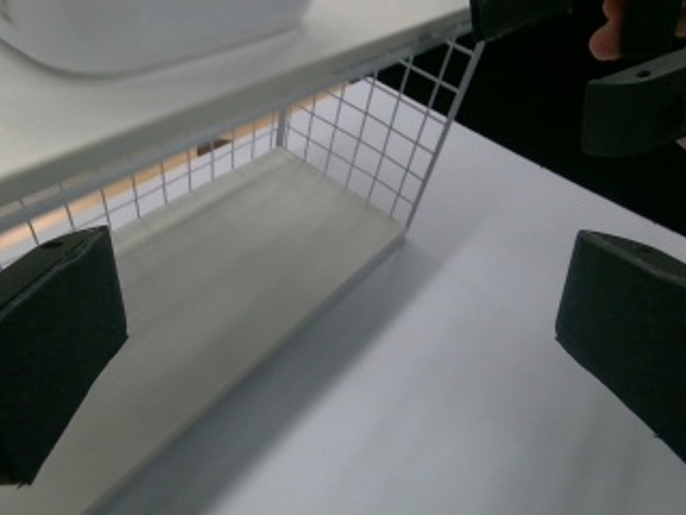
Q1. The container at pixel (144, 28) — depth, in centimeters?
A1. approximately 13.2 cm

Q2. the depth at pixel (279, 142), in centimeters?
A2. approximately 45.6 cm

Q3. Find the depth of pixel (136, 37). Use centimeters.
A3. approximately 13.2 cm

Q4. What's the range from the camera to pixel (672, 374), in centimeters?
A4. approximately 7.5 cm

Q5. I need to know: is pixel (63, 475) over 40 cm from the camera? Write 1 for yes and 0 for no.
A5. 0

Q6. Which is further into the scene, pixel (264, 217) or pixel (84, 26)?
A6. pixel (264, 217)

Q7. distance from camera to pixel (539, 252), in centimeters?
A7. approximately 44.6 cm

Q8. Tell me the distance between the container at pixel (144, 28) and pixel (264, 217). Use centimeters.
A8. approximately 25.2 cm

